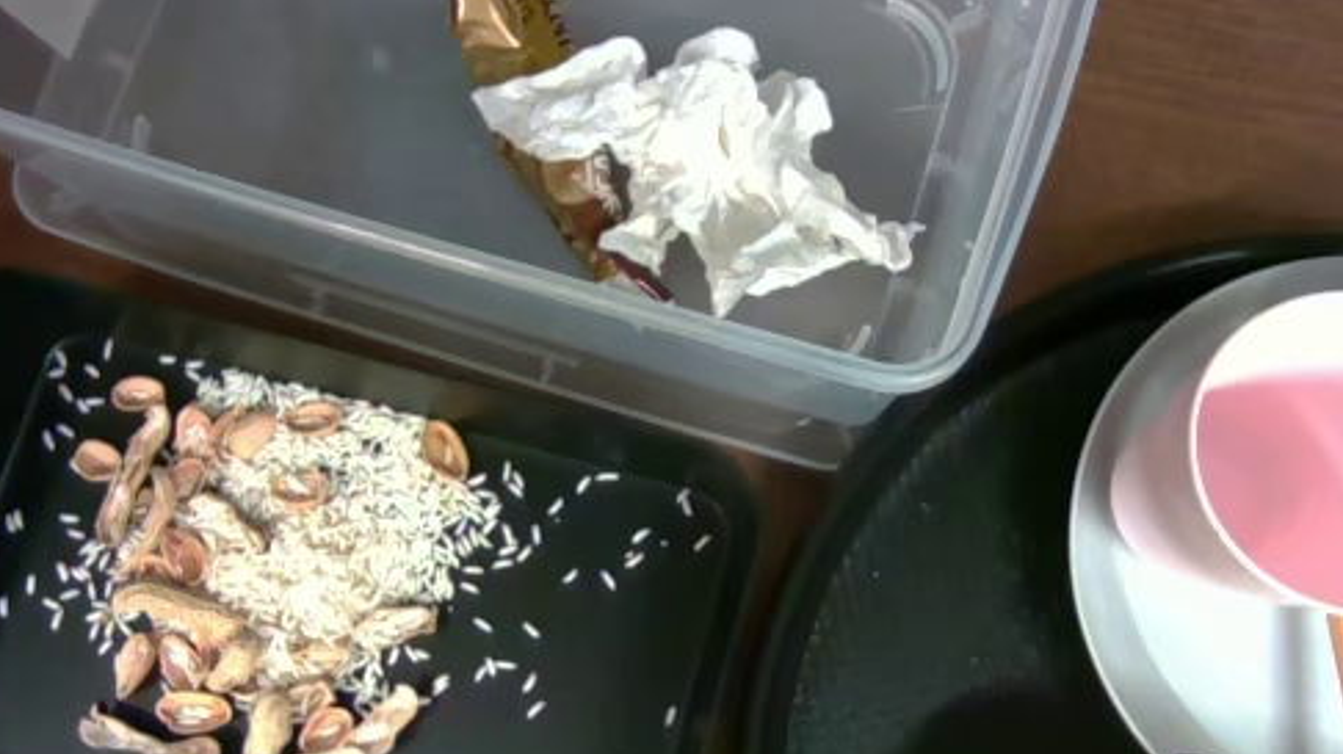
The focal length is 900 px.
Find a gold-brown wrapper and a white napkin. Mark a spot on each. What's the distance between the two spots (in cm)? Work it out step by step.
Gold-brown wrapper: pixel (534, 45), depth ≈ 30.1 cm
White napkin: pixel (706, 131), depth ≈ 26.9 cm
Offset in the image plane ≈ 7.2 cm
Depth offset = 30.1 - 26.9 = 3.2 cm
Straight-line distance = √(offset in the image plane² + depth offset²) = √(7.2² + 3.2²) = 7.9 cm
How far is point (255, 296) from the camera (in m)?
0.314
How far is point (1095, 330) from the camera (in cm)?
30.1
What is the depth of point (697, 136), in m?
0.270
